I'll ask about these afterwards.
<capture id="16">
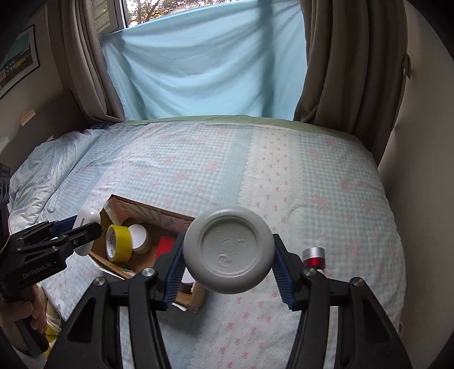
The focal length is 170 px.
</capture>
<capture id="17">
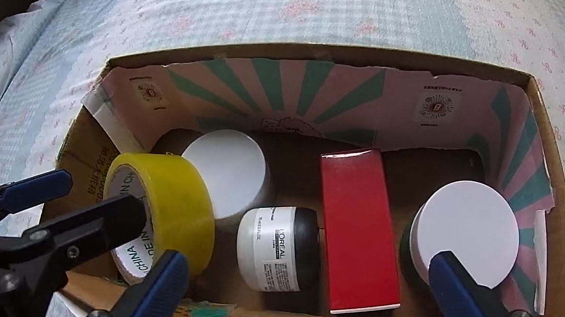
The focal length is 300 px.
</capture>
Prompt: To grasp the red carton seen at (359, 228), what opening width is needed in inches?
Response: 1.6 inches.

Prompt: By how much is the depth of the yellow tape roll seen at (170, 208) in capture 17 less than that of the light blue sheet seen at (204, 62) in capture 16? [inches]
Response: 22.9 inches.

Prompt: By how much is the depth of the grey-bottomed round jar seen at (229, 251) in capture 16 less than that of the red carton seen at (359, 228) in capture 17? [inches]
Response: 3.3 inches.

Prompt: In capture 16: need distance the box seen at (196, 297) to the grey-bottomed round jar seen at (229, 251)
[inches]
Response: 9.6 inches.

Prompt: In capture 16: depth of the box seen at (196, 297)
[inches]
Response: 10.6 inches.

